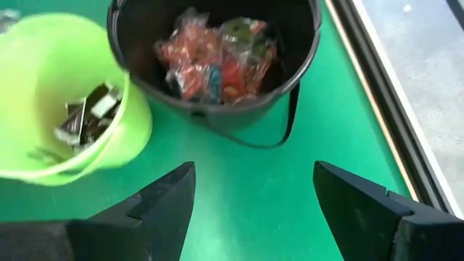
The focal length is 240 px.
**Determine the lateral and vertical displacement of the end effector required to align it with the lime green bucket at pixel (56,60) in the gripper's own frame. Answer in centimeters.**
20.3 centimeters left, 3.9 centimeters up.

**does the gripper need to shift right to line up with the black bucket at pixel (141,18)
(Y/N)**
N.

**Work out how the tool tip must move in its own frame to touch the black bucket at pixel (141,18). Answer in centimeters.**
10.5 centimeters left, 7.9 centimeters up, 15.9 centimeters forward.

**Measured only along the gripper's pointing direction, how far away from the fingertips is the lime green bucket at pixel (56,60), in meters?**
About 0.165 meters.

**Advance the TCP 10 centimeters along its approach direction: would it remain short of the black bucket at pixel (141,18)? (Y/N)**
Y.

